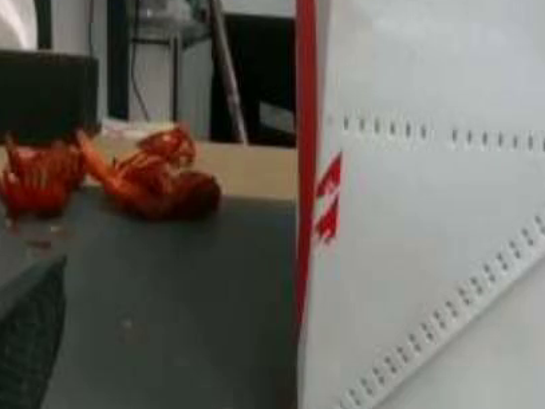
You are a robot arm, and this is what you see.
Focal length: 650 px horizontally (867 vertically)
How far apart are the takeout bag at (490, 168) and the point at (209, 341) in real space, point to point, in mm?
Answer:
168
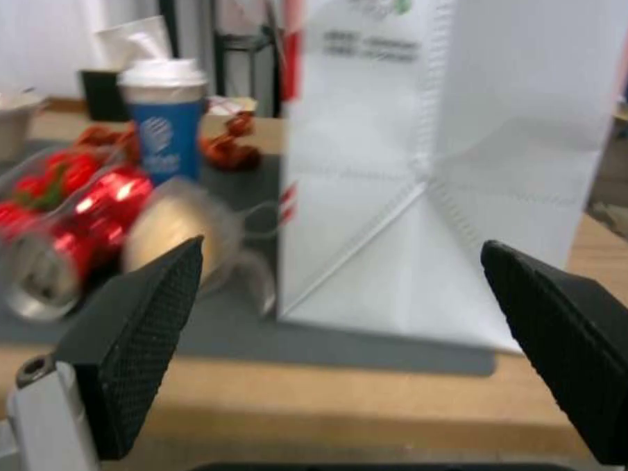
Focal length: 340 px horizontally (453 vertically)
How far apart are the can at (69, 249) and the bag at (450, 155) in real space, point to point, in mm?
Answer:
277
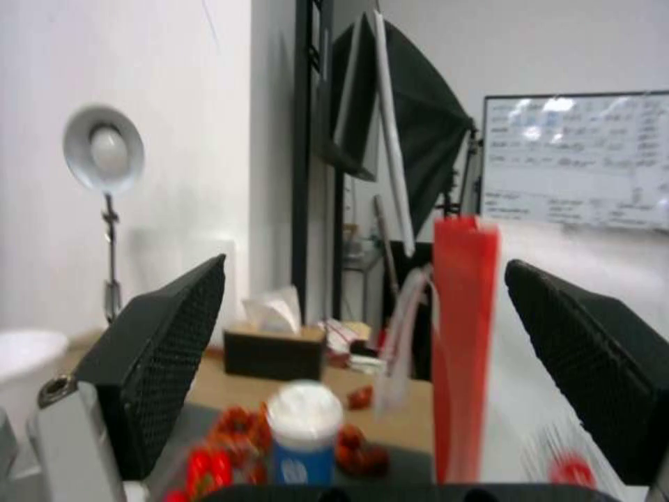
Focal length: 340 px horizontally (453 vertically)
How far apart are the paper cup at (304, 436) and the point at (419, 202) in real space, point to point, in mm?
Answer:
1035
